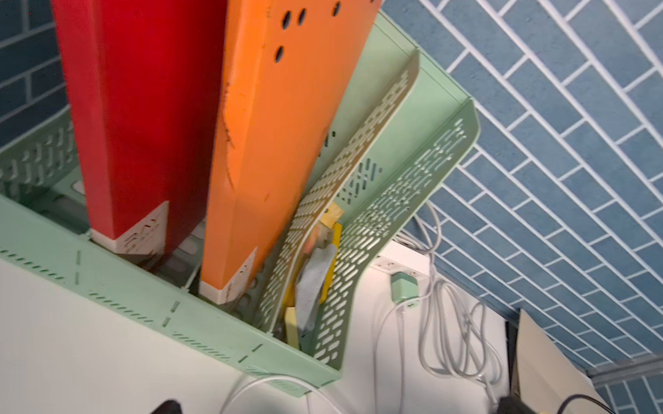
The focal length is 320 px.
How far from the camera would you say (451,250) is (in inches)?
25.71

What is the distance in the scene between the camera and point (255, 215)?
0.880 ft

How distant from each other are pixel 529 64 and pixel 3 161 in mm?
559

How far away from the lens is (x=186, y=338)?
0.318 meters

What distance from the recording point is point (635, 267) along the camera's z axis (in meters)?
0.580

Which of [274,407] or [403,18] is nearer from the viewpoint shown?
[274,407]

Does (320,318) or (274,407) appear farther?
(320,318)

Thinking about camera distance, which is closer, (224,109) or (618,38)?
(224,109)

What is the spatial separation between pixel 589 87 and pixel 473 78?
0.148 m

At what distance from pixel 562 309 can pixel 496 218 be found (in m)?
0.300

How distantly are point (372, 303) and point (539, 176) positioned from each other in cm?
32.8

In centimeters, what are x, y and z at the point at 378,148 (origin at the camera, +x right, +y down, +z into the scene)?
(6.3, -7.2, 44.0)

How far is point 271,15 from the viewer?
14.7cm

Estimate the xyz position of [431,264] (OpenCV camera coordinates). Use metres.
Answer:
(0.188, 0.103, 0.598)

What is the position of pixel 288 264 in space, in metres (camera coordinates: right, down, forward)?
(-0.049, 0.062, 0.363)

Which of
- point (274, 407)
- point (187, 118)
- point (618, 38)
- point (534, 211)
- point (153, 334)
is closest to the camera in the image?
point (187, 118)

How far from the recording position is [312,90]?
242mm

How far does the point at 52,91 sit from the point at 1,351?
0.903 ft

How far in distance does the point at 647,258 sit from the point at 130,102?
31.14 inches

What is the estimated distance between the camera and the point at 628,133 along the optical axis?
447mm

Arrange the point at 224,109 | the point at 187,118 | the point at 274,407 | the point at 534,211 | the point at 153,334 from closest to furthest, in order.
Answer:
the point at 224,109 → the point at 187,118 → the point at 153,334 → the point at 274,407 → the point at 534,211

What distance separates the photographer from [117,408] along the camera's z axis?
0.905ft

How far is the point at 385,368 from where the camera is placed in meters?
0.450
